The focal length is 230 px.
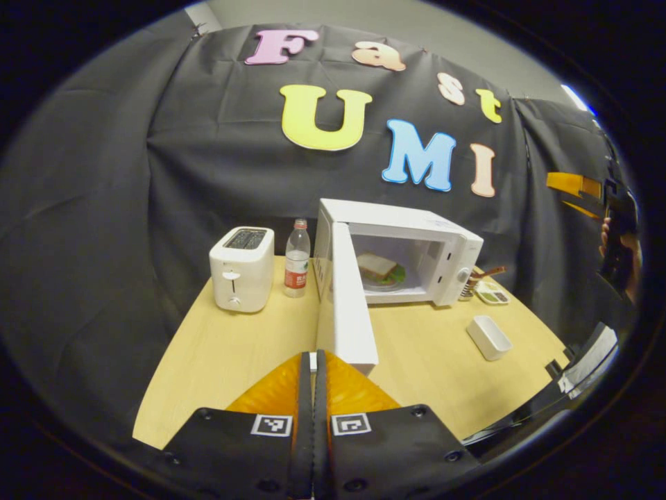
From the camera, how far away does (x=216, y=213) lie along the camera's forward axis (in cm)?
71.4

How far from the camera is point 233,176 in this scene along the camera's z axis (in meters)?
0.670

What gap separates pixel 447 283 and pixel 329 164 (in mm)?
600

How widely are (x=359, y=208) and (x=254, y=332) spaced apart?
0.476 m

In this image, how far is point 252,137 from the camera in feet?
2.104

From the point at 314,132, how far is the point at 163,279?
913 millimetres

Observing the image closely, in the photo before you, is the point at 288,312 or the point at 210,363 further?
the point at 288,312

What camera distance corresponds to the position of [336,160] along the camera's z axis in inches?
29.63

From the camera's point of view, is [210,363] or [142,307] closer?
[210,363]

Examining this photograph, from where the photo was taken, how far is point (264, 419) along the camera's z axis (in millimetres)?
59

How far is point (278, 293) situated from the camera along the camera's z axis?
61.3 cm

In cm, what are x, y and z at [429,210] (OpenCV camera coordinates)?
(44.0, -20.5, 93.3)

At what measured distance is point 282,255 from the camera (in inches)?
32.60

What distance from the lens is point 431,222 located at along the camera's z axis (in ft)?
2.001

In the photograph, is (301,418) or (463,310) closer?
(301,418)

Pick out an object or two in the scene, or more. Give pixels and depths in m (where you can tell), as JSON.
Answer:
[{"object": "wooden table", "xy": [212, 361], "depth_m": 0.332}, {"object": "white microwave", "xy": [406, 229], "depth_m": 0.508}, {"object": "sandwich", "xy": [377, 264], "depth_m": 0.693}, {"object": "sauce tray", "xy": [493, 294], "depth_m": 0.728}, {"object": "water bottle", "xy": [296, 258]}, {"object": "small white dish", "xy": [488, 337], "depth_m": 0.431}]

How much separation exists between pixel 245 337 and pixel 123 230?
57.9 centimetres

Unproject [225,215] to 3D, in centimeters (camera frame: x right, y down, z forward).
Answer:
(-38.4, -14.4, 72.6)
